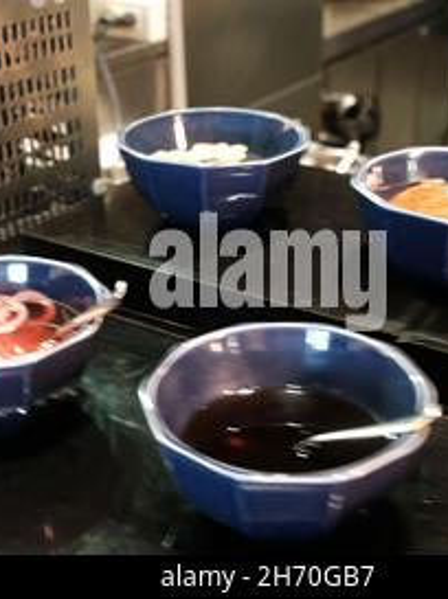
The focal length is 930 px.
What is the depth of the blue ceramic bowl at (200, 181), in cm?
104.3
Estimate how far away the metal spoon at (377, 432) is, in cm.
69.0
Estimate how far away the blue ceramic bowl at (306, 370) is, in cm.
71.0
